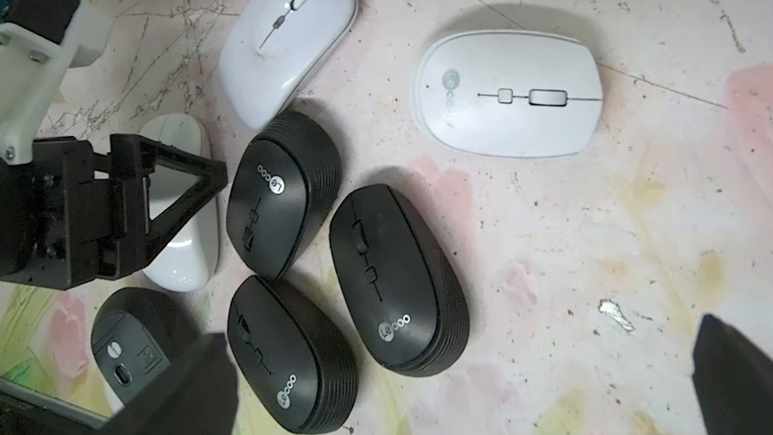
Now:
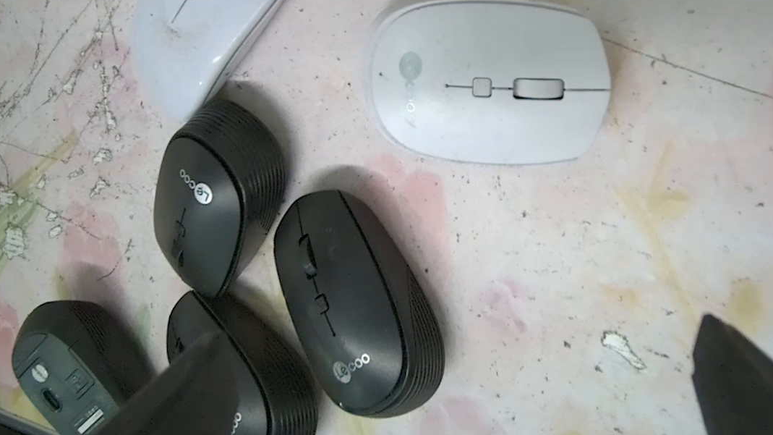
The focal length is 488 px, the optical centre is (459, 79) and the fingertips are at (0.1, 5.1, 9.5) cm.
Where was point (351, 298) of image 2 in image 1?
[397, 268]
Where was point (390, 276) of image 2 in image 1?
[428, 253]
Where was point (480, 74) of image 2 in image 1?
[504, 86]
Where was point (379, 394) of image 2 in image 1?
[416, 352]
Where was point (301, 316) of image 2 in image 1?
[352, 287]
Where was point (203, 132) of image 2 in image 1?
[279, 135]
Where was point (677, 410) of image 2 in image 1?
[661, 365]
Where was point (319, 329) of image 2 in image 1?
[367, 296]
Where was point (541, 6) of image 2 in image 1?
[550, 37]
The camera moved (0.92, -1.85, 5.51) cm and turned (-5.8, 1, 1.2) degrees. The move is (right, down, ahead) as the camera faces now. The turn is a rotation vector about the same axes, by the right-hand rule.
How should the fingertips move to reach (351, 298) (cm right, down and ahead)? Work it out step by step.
In image 1: (397, 268)
Lens distortion: small
Without the rotation = (397, 268) rotated by (5.8, -1, -1.2) degrees = (394, 215)
Shift in y = 215 - 298 = -83 px
Pixels from centre = 215 - 79 = 136 px
Depth = (focal length * move down - pixels from centre * move ahead) / shift = (488 * (-1.85) - 136 * 5.51) / (-83) = (-902.8 - 749.36) / (-83) = -1652.16 / (-83) = 19.9 cm
Right of the camera: about -4.4 cm
Down from the camera: about 8.3 cm
Offset = (right, down, depth) - fingertips = (-4.4, 8.3, 19.9) - (0.1, 5.1, 9.5) = (-4.5, 3.2, 10.4) cm
Between the fingers? no
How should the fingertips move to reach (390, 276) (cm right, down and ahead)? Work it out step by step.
In image 1: (428, 253)
Lens distortion: small
Without the rotation = (428, 253) rotated by (5.8, -1, -1.2) degrees = (424, 200)
Shift in y = 200 - 276 = -76 px
Pixels from centre = 200 - 79 = 121 px
Depth = (focal length * move down - pixels from centre * move ahead) / shift = (488 * (-1.85) - 121 * 5.51) / (-76) = (-902.8 - 666.71) / (-76) = -1569.51 / (-76) = 20.7 cm
Right of the camera: about -2.9 cm
Down from the camera: about 7.8 cm
Offset = (right, down, depth) - fingertips = (-2.9, 7.8, 20.7) - (0.1, 5.1, 9.5) = (-3.0, 2.7, 11.2) cm
Between the fingers? no
